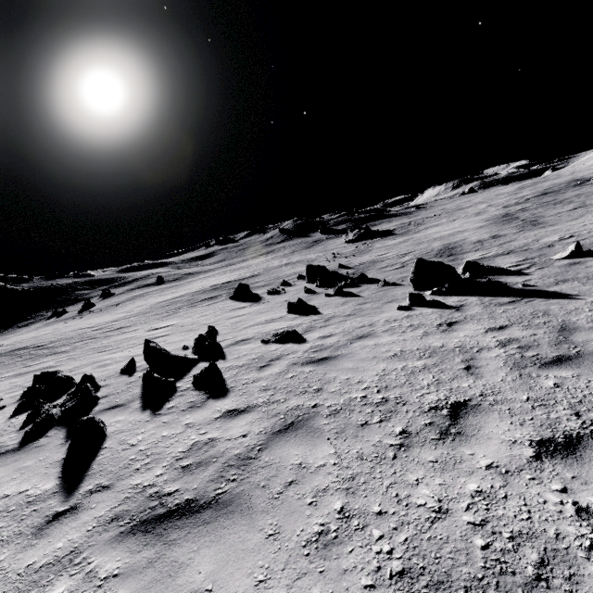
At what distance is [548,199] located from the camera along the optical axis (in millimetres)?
35594

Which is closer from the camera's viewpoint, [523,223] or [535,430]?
[535,430]

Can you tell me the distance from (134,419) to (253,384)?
2162 mm

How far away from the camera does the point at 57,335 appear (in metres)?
24.7

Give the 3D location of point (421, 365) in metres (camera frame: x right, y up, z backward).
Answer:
(2.28, -1.26, -5.41)

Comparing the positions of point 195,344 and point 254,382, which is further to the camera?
point 195,344

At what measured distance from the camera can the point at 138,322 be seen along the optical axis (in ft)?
69.7

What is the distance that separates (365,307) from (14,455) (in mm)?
10062

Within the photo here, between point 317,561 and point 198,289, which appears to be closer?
point 317,561

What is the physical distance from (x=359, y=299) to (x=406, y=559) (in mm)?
11171

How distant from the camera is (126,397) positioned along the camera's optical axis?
6441 mm

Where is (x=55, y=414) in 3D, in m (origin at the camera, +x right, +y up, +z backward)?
(-4.87, -2.38, -5.98)

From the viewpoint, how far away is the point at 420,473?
2959 mm

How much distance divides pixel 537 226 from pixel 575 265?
13.4 metres

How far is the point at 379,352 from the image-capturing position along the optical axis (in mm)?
6426

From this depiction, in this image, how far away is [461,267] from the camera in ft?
43.3

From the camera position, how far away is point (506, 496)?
2545 mm

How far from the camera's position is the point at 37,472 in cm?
415

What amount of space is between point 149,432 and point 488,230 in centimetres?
2919

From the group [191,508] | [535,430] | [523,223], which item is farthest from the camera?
[523,223]

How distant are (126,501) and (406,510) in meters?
2.94

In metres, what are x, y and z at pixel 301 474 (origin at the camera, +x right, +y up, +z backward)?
(0.06, -1.94, -3.22)

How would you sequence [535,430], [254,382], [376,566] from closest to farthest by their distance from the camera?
[376,566] < [535,430] < [254,382]
